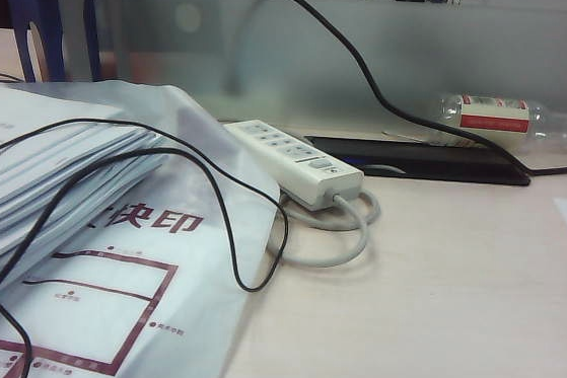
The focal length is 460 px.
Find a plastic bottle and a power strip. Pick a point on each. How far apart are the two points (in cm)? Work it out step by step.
Plastic bottle: at (518, 125), depth ≈ 56.2 cm
Power strip: at (306, 173), depth ≈ 42.6 cm
Difference across the image ≈ 27.7 cm
Depth difference = 56.2 - 42.6 = 13.6 cm
Straight-line distance = √(difference across the image² + depth difference²) = √(27.7² + 13.6²) = 30.9 cm
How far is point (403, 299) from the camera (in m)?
0.345
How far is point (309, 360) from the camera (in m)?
0.292
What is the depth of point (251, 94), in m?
0.641
